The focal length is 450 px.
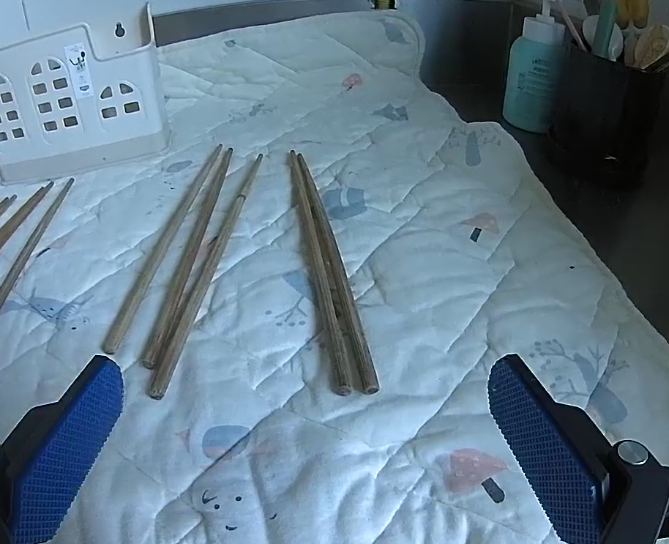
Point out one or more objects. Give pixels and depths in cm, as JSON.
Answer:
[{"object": "black utensil caddy", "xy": [605, 116], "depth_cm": 33.6}, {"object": "teal bottle", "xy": [534, 72], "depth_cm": 40.3}]

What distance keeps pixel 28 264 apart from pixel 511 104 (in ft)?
1.608

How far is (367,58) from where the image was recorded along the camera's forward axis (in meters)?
0.508

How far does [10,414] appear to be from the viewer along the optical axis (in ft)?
0.610

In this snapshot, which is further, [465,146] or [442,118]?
[442,118]

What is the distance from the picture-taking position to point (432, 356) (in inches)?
8.68

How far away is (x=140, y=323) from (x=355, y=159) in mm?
223

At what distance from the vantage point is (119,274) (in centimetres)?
27.1

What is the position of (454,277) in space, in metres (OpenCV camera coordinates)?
(0.072, 0.004, 0.264)

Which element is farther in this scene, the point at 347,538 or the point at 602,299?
the point at 602,299

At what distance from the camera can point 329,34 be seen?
47.9cm

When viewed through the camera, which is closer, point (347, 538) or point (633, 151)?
point (347, 538)

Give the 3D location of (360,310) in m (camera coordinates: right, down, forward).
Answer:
(0.014, 0.021, 0.245)

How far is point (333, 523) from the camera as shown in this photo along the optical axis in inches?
6.23

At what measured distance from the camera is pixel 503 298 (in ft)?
0.819

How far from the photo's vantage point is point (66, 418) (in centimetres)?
7.6

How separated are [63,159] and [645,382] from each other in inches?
19.55

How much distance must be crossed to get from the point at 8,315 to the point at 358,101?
1.340ft
